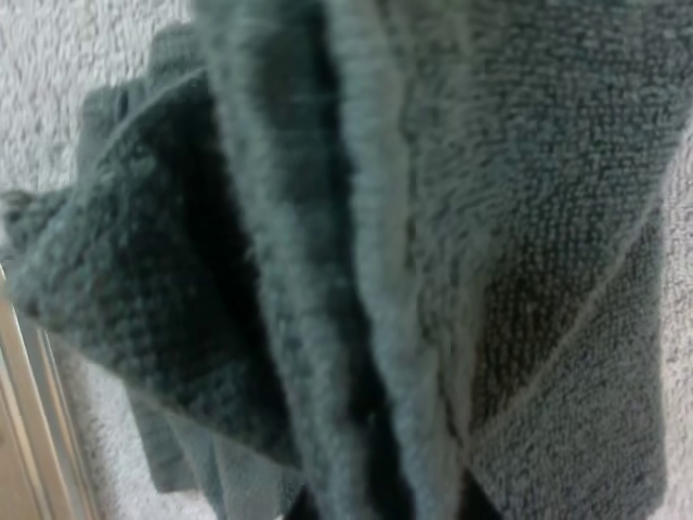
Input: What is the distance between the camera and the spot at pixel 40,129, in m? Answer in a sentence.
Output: From where the picture was taken, the spot at pixel 40,129 is about 0.165 m away.
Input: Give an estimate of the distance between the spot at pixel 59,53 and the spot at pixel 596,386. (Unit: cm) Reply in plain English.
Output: Straight-line distance, the spot at pixel 59,53 to the spot at pixel 596,386: 15.1 cm.
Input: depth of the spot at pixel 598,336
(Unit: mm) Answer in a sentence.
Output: From the viewpoint of this photo, the spot at pixel 598,336 is 159 mm away.
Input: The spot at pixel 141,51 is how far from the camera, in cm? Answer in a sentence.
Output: The spot at pixel 141,51 lies at roughly 15.4 cm from the camera.
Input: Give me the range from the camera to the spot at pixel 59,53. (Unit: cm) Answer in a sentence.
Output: Seen from the camera, the spot at pixel 59,53 lies at a depth of 15.8 cm.
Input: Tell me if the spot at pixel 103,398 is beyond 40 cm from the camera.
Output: no
